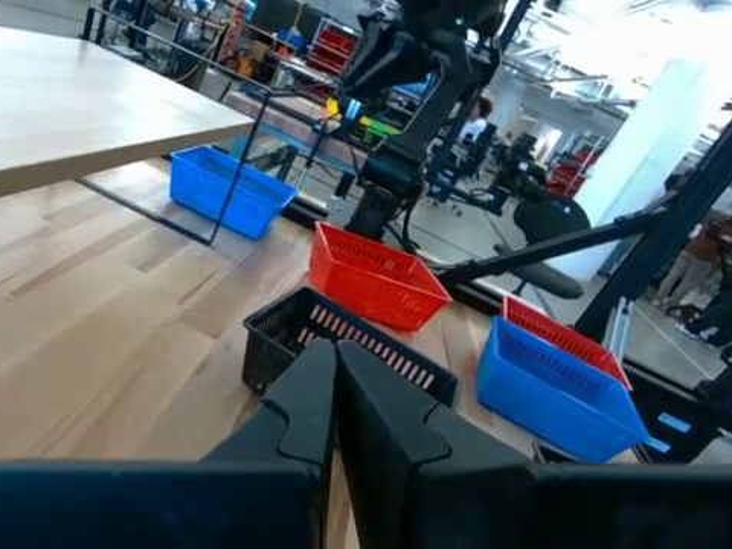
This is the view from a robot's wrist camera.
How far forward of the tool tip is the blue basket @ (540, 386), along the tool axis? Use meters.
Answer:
Depth-wise, along the approach, the blue basket @ (540, 386) lies in front of the fingers by 0.307 m.
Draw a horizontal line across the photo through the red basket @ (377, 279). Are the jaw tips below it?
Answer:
Yes.
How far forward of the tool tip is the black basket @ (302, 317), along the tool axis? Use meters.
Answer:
Depth-wise, along the approach, the black basket @ (302, 317) lies in front of the fingers by 0.304 m.
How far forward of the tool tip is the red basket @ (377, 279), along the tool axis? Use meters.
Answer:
Depth-wise, along the approach, the red basket @ (377, 279) lies in front of the fingers by 0.413 m.
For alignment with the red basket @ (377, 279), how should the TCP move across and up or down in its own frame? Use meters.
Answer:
To line the gripper up with the red basket @ (377, 279) in its own frame, it should move 0.075 m to the right and 0.130 m down.
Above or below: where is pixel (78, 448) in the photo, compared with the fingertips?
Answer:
Pixel (78, 448) appears below the fingertips in the photo.
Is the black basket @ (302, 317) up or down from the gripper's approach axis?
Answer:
To aim directly at the black basket @ (302, 317), the end effector must shift, in its own frame, down.
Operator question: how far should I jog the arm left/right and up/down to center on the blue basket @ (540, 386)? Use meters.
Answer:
Along its own axes, the gripper should go toward the blue basket @ (540, 386) by 0.219 m to the right and 0.199 m down.
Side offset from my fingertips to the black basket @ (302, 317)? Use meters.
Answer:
In the left-right direction, the black basket @ (302, 317) is displaced from the claw by 0.007 m to the left.
